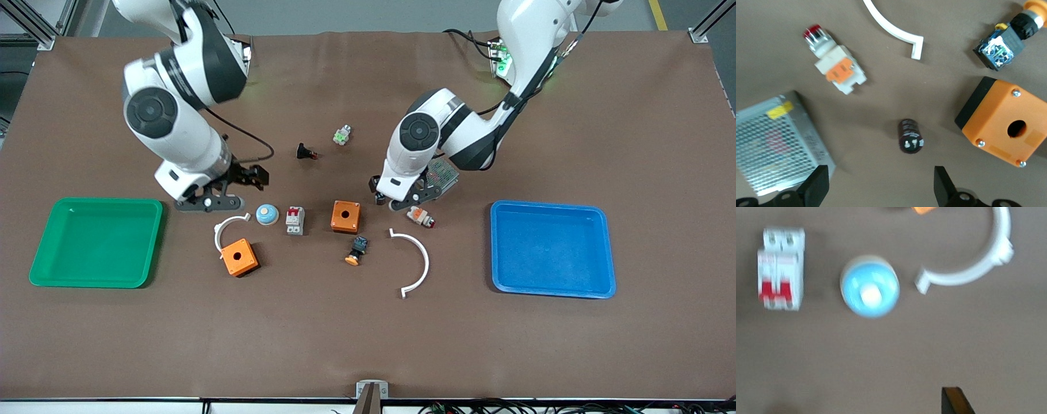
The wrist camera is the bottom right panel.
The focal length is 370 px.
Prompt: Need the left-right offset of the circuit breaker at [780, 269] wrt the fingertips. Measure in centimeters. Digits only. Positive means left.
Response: 6.0

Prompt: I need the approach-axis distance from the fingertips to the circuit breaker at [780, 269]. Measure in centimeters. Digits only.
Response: 19.1

